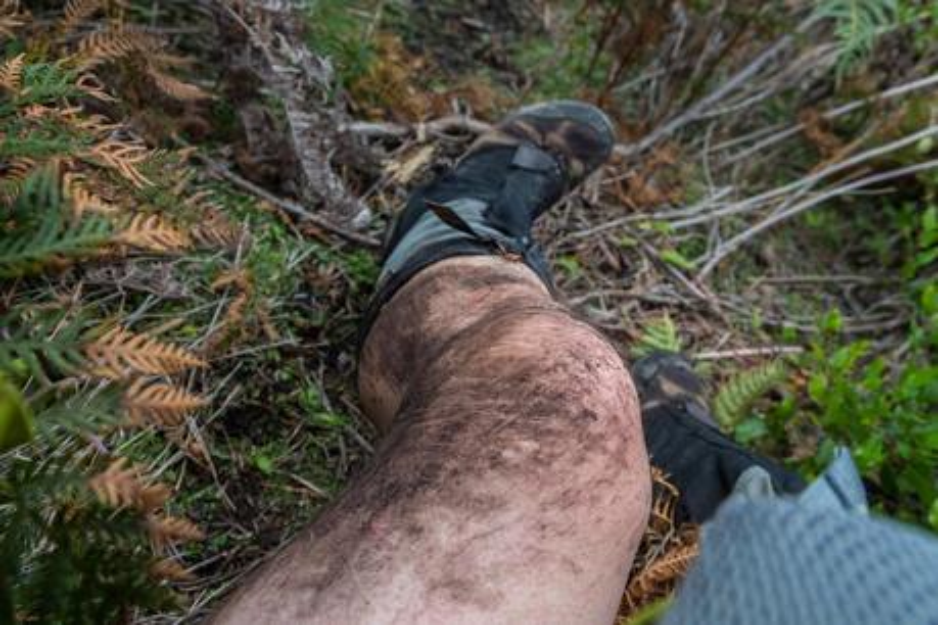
Am I right that the fallen branch at pixel (289, 205) is wider than 0.03 m? Write 1 for yes and 0 for no.
0
Quick one: the fallen branch at pixel (289, 205) or the brown dried fern at pixel (135, 356), which is farther out from the camera?
fallen branch
